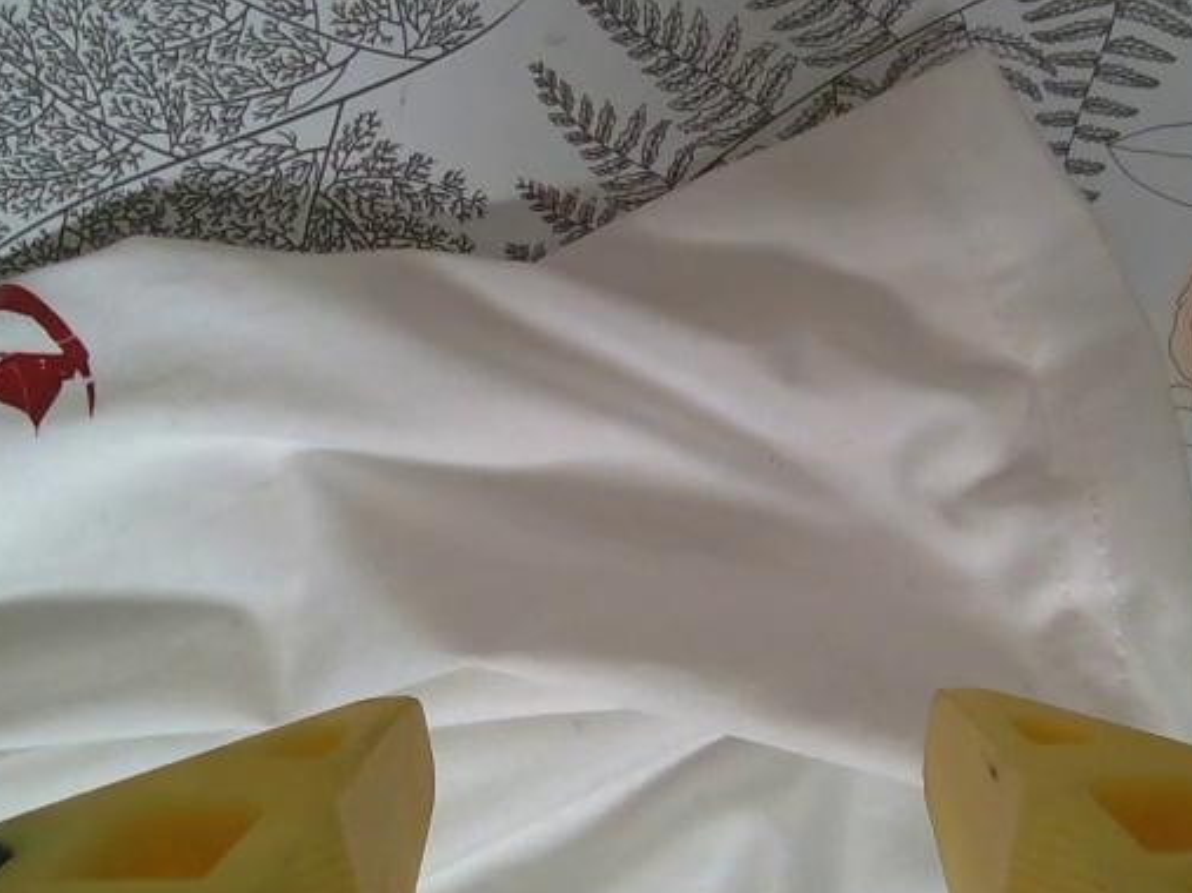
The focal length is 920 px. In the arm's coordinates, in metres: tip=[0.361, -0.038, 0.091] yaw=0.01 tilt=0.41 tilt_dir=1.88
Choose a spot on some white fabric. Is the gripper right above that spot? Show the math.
White fabric: pixel (673, 499)
Going straight down, the gripper lands at: (723, 577)
Error right in the picture ≈ -0.008 m
Error up in the picture ≈ 0.013 m
Picture right, in the arm's axes = (cos(yaw), sin(yaw)) = (cos(0.01), sin(0.01)) = (1.000, 0.010)
Picture up, in the arm's axes = (-sin(yaw), cos(yaw)) = (-0.010, 1.000)
Move = error right × picture right + error up × picture up = -0.008 × (1.000, 0.010) + 0.013 × (-0.010, 1.000) = (-0.008, 0.013) m
Goal = tip + move = (0.361, -0.038) + (-0.008, 0.013) = (0.353, -0.025) m
Length of the move = √((-0.008)² + 0.013²) = 0.015 m
Lined up (within 0.02 m)? 0.015 < 0.02, so yes
